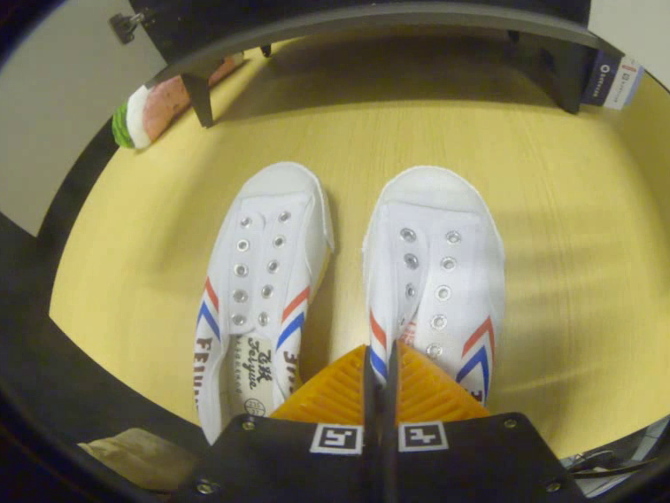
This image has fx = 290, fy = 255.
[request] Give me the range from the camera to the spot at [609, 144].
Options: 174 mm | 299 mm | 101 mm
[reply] 174 mm
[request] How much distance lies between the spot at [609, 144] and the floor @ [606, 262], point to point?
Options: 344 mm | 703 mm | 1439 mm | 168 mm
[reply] 168 mm
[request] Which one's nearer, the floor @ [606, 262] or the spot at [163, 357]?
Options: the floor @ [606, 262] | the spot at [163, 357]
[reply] the floor @ [606, 262]
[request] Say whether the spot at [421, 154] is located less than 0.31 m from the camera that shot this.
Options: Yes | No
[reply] Yes
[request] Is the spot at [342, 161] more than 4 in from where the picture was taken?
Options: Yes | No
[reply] Yes
